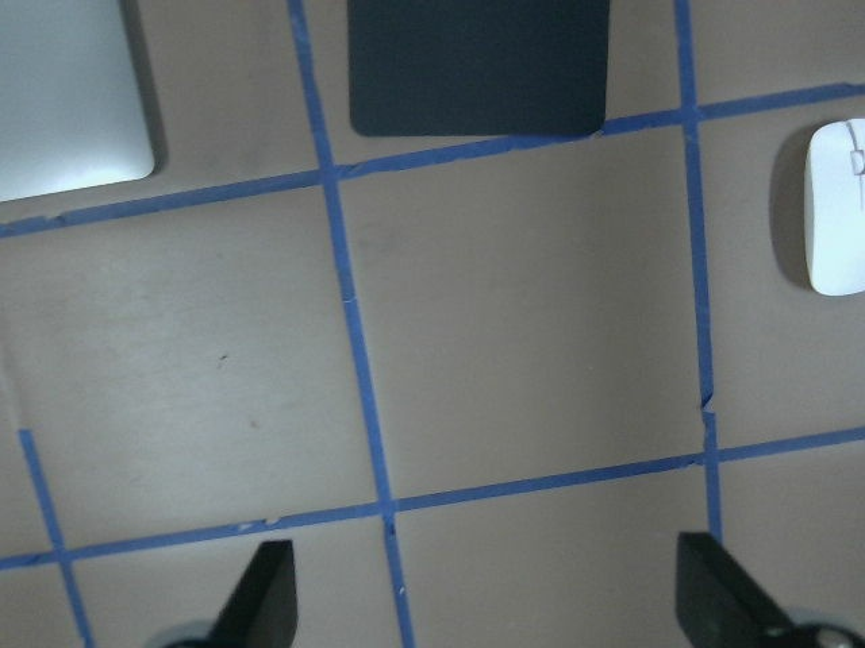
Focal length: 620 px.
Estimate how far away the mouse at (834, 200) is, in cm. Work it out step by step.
Physical size ~ 10.3 cm
Edge pixels: (834, 123), (834, 294)
Size in pixels = 294 - 123 = 171 px
Depth = focal length * physical size / size in pixels = 620 * 10.3 / 171 = 37.3 cm
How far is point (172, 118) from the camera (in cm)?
36.8
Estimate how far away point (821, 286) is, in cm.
37.5
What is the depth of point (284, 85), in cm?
36.5
